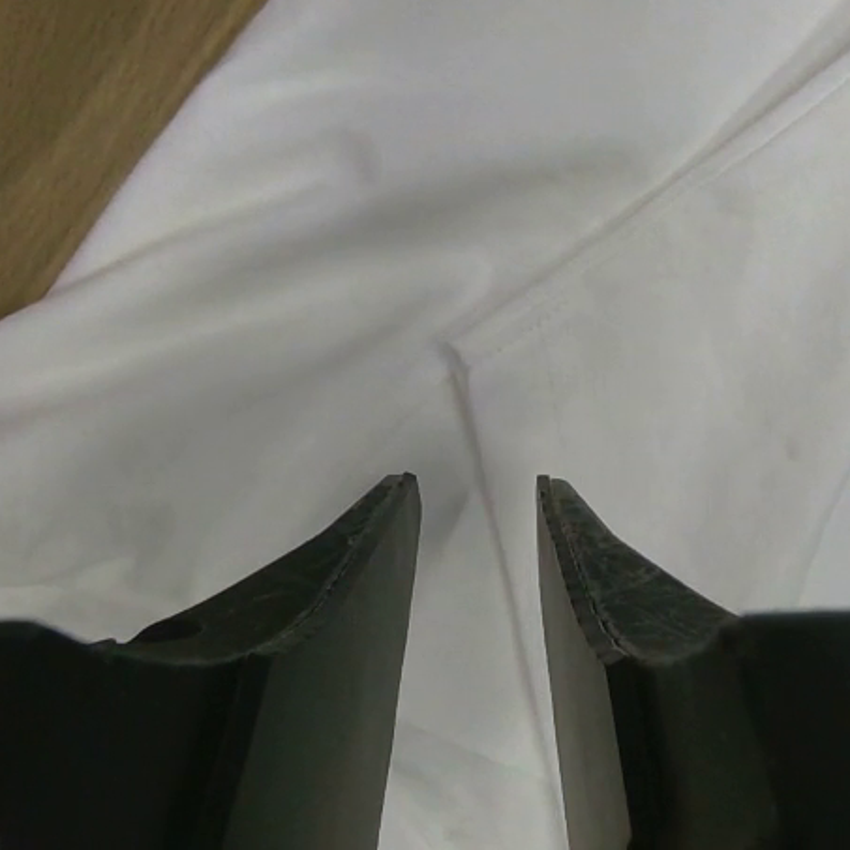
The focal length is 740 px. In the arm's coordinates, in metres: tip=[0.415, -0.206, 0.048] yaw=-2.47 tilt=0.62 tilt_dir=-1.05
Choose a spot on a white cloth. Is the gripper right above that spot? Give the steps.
White cloth: pixel (601, 220)
Spot straight below the gripper: (467, 447)
Error right in the picture: about 0.030 m
Error up in the picture: about 0.053 m
Picture right, in the arm's axes = (cos(yaw), sin(yaw)) = (cos(-2.47), sin(-2.47)) = (-0.783, -0.622)
Picture up, in the arm's axes = (-sin(yaw), cos(yaw)) = (0.622, -0.783)
Move = error right * picture right + error up * picture up = 0.030 * (-0.783, -0.622) + 0.053 * (0.622, -0.783) = (0.009, -0.060) m
New position = tip + move = (0.415, -0.206) + (0.009, -0.060) = (0.424, -0.266) m
Distance to move = sqrt(0.009^2 + (-0.060)^2) = 0.061 m
Lined up (within 0.02 m)? 0.061 >= 0.02, so no
